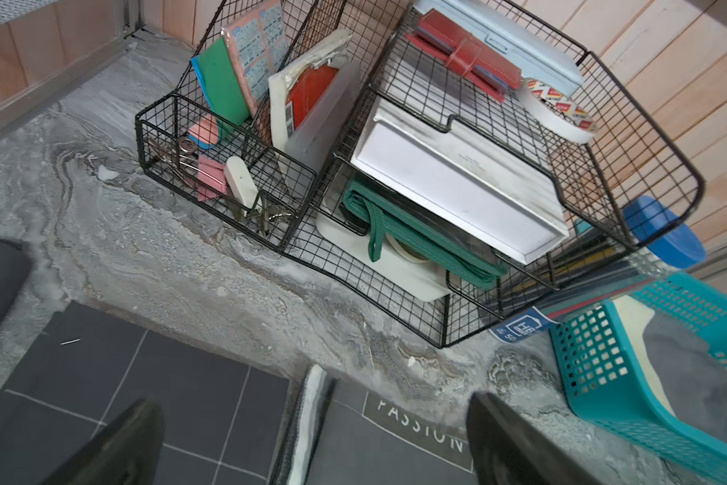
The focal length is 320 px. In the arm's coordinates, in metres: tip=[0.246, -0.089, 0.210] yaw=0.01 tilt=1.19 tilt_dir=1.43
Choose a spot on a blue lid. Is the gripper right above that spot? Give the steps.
Blue lid: pixel (677, 247)
Where the gripper would land: (224, 464)
Offset right in the image: about 0.326 m
Offset up in the image: about 0.134 m
Image right, in the arm's axes = (cos(yaw), sin(yaw)) = (cos(0.01), sin(0.01)) = (1.000, 0.010)
Image up, in the arm's axes = (-sin(yaw), cos(yaw)) = (-0.010, 1.000)
Move = offset right * image right + offset up * image up = 0.326 * (1.000, 0.010) + 0.134 * (-0.010, 1.000) = (0.325, 0.137) m
Goal = tip + move = (0.246, -0.089) + (0.325, 0.137) = (0.571, 0.048) m
Distance to move = sqrt(0.325^2 + 0.137^2) = 0.353 m
Lined up (within 0.02 m)? 0.353 >= 0.02, so no
